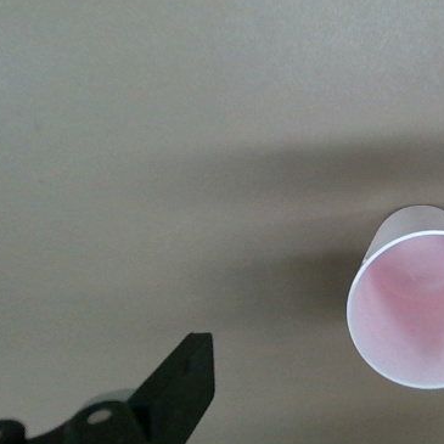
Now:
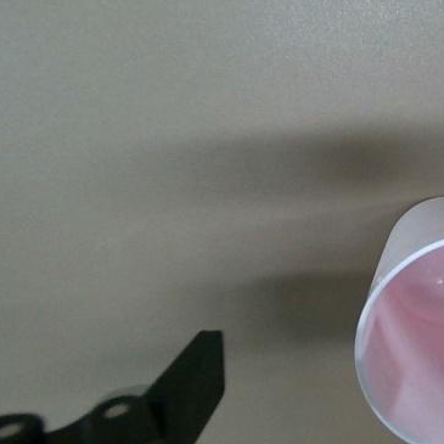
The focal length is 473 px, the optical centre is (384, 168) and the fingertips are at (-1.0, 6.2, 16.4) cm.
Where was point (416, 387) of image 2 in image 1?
[392, 343]
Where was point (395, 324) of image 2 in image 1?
[376, 297]
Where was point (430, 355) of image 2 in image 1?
[402, 323]
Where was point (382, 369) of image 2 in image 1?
[366, 326]
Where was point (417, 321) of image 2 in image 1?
[392, 296]
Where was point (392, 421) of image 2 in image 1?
[374, 363]
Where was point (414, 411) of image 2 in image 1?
[390, 358]
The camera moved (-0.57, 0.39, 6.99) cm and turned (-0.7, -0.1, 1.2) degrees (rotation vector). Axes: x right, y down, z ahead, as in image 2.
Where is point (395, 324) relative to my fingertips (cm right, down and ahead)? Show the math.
Same point in image 1: (376, 297)
Lens distortion: small
Without the rotation = (376, 297) rotated by (0.7, 0.1, -1.2) degrees = (379, 291)
Disparity in y = 291 − 324 = -33 px
Pixels from centre = 291 − 168 = 123 px
Depth = (focal length × move down − pixels from centre × move ahead) ÷ disparity = (473 × 0.39 − 123 × 6.99) ÷ (-33) = (184.47 − 859.77) ÷ (-33) = -675.3 ÷ (-33) = 20.5 cm
Right of the camera = (x − centre x) × depth ÷ focal length = (395 − 384) × 20.5 ÷ 473 = 0.5 cm
Down from the camera = (y − centre y) × depth ÷ focal length = (324 − 168) × 20.5 ÷ 473 = 6.8 cm
Offset = (right, down, depth) − fingertips = (0.5, 6.8, 20.5) − (-1.0, 6.2, 16.4) = (1.5, 0.6, 4.1) cm
If I closed now, would that point be between the fingertips? no
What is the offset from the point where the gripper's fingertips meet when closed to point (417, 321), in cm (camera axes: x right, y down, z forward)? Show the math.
Same point in image 1: (392, 296)
Lens distortion: small
Without the rotation = (392, 296) rotated by (0.7, 0.1, -1.2) degrees = (395, 290)
Disparity in y = 290 − 321 = -31 px
Pixels from centre = 290 − 168 = 122 px
Depth = (focal length × move down − pixels from centre × move ahead) ÷ disparity = (473 × 0.39 − 122 × 6.99) ÷ (-31) = (184.47 − 852.78) ÷ (-31) = -668.31 ÷ (-31) = 21.6 cm
Right of the camera = (x − centre x) × depth ÷ focal length = (417 − 384) × 21.6 ÷ 473 = 1.5 cm
Down from the camera = (y − centre y) × depth ÷ focal length = (321 − 168) × 21.6 ÷ 473 = 7.0 cm
Offset = (right, down, depth) − fingertips = (1.5, 7.0, 21.6) − (-1.0, 6.2, 16.4) = (2.5, 0.8, 5.2) cm
If I closed now, would that point be between the fingertips? no
